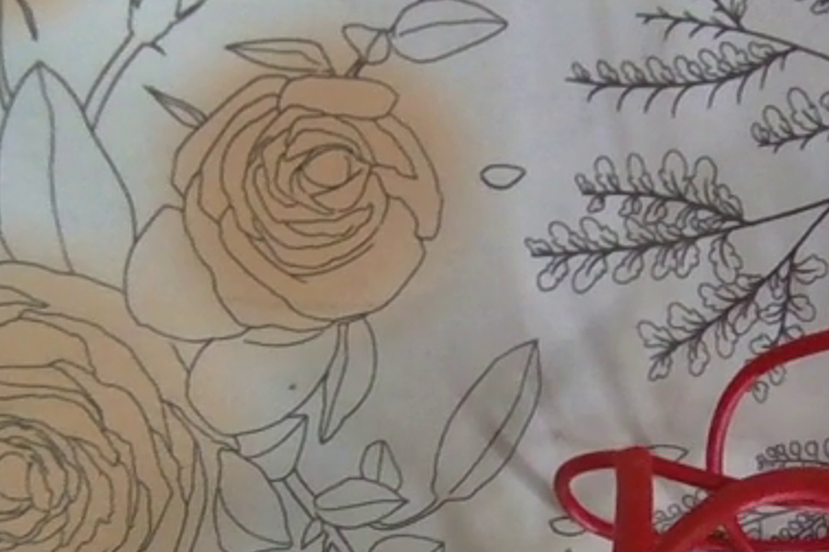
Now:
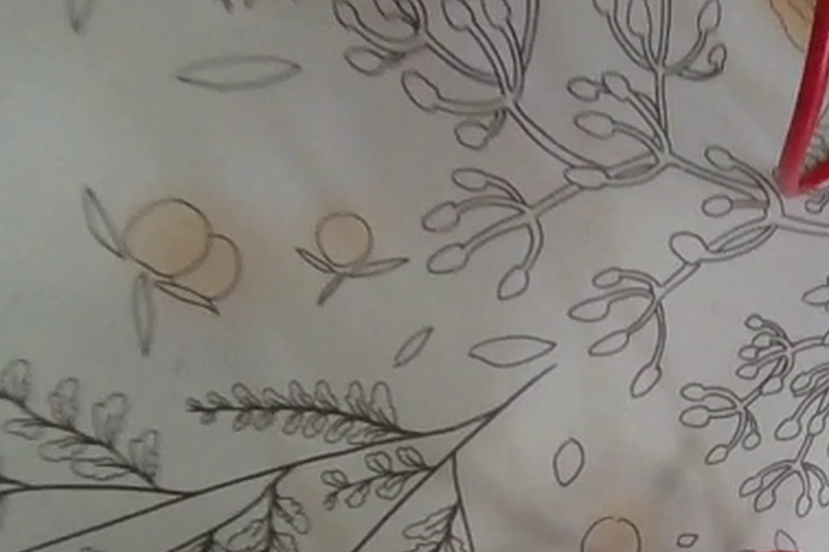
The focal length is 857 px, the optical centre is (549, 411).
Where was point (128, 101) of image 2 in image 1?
out of view
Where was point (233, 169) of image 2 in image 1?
out of view
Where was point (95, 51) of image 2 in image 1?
out of view
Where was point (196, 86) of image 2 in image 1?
out of view
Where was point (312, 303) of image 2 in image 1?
out of view
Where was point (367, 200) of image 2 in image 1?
out of view
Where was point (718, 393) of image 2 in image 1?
out of view
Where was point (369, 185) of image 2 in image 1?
out of view
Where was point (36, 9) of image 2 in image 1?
out of view
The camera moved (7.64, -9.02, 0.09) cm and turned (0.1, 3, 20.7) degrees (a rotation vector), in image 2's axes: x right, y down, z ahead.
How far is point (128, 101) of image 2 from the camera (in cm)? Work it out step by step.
In image 1: out of view, so can't triangulate
Estimated depth ≈ 9.9 cm
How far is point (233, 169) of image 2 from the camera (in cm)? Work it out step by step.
In image 1: out of view, so can't triangulate
Estimated depth ≈ 10.3 cm
